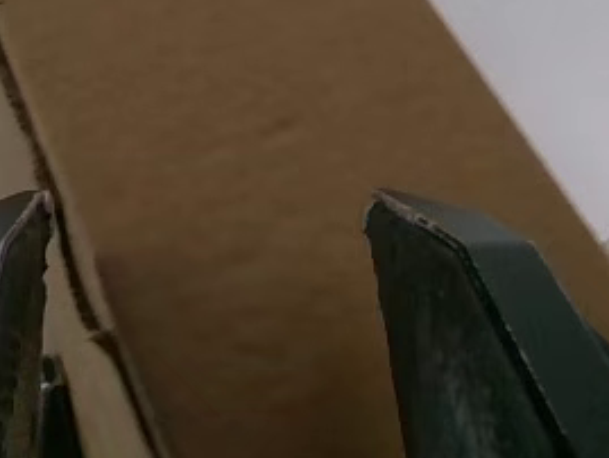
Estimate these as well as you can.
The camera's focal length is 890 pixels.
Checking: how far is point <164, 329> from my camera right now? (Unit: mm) 103
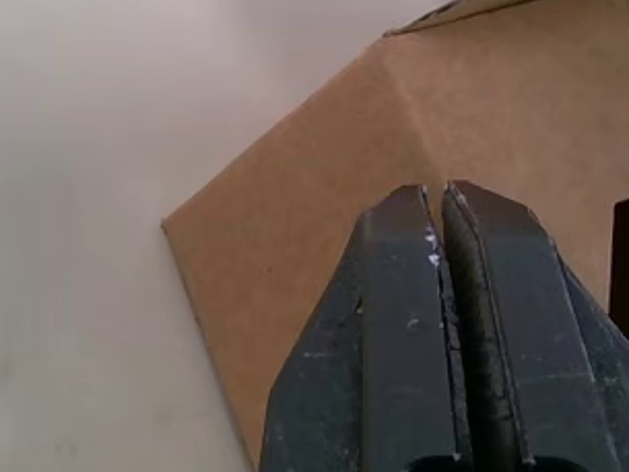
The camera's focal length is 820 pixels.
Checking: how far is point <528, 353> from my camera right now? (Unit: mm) 65
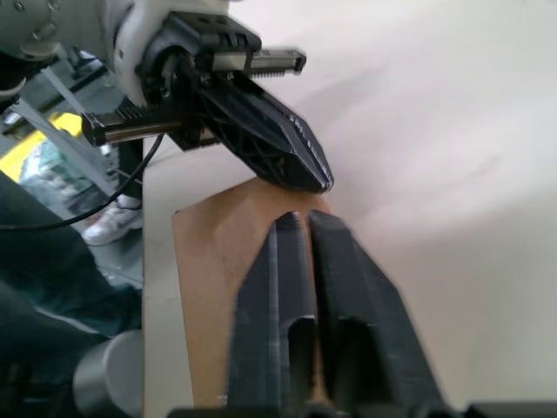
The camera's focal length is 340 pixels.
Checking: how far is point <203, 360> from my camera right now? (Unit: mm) 121
